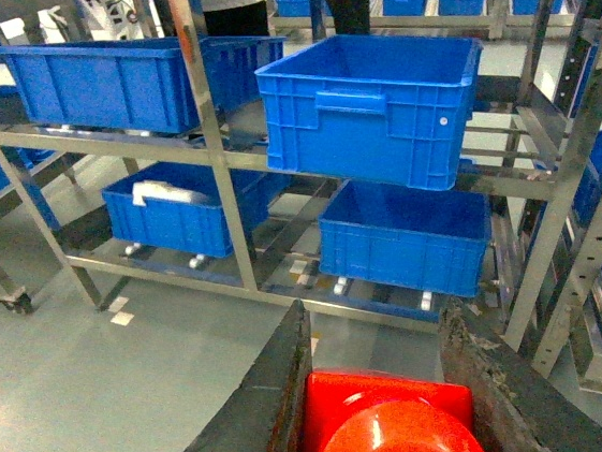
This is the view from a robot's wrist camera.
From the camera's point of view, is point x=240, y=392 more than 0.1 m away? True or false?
False.

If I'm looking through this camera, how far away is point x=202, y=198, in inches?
~51.0 in.

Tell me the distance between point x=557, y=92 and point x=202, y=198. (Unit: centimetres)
~108.5 cm.

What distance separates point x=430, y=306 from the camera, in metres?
~1.065 m.

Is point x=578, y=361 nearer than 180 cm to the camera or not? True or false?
True.

